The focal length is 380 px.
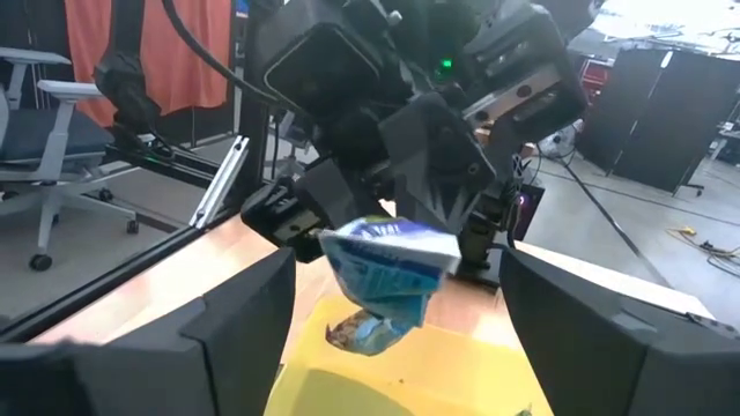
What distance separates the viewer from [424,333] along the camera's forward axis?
1.113 feet

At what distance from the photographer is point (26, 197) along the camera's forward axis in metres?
1.75

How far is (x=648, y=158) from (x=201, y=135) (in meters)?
5.10

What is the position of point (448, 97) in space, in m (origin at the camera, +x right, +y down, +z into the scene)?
(0.038, -0.051, 0.178)

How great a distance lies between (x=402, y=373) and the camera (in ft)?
1.15

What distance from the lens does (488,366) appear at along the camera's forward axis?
0.33 meters

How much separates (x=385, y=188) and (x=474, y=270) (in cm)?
37.7

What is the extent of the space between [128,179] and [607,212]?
416.4 cm

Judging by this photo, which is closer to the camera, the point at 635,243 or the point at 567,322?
the point at 567,322

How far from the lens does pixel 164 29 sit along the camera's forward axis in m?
2.41

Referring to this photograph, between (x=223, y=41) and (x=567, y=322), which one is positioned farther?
(x=223, y=41)

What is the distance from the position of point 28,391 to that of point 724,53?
6.03 m

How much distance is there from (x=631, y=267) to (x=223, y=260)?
3115 millimetres

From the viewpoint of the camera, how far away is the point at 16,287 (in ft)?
4.54

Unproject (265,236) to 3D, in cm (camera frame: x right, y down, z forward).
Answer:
(-6.4, 2.0, 22.8)

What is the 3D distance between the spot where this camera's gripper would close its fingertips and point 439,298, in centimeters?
40.0

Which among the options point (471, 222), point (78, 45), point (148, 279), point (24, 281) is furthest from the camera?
point (78, 45)

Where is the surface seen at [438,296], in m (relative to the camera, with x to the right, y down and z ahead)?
(0.092, 0.122, 0.491)

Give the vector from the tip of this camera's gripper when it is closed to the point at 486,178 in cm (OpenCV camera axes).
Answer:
(4.6, -3.1, 7.0)

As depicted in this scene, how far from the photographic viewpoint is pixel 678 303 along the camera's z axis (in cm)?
57.2

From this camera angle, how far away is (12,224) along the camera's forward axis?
1.69 metres

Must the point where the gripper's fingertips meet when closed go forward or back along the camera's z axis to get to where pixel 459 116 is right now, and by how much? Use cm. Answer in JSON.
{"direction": "forward", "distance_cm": 6.1}

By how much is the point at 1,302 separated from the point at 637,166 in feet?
19.12

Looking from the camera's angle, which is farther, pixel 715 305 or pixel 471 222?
pixel 715 305

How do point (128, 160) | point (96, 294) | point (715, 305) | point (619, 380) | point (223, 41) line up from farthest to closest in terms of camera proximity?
point (223, 41) > point (715, 305) > point (128, 160) > point (96, 294) > point (619, 380)

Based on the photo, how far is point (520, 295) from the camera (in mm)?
98

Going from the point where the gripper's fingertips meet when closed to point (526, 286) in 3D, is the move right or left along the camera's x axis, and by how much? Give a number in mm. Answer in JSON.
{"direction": "right", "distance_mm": 30}
